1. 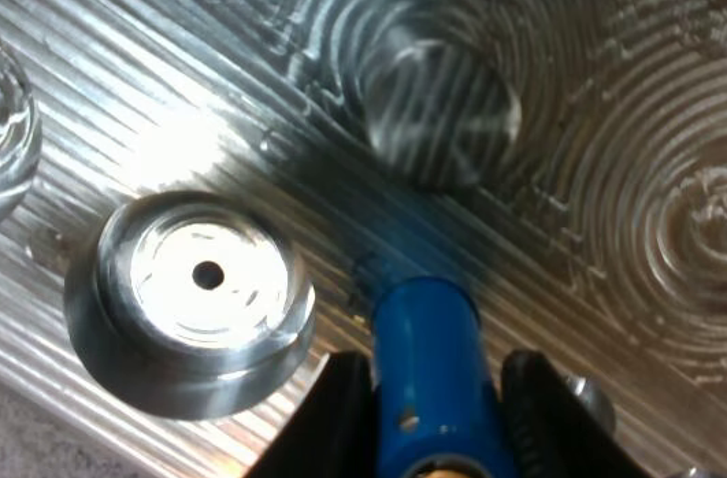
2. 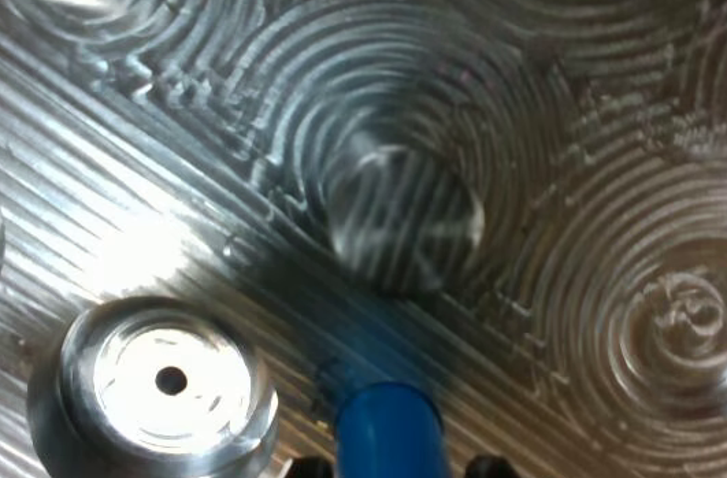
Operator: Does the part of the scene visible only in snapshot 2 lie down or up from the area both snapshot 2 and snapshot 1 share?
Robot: up
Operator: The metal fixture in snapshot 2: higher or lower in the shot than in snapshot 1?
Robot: lower
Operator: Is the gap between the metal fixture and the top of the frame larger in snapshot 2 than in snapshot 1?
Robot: yes
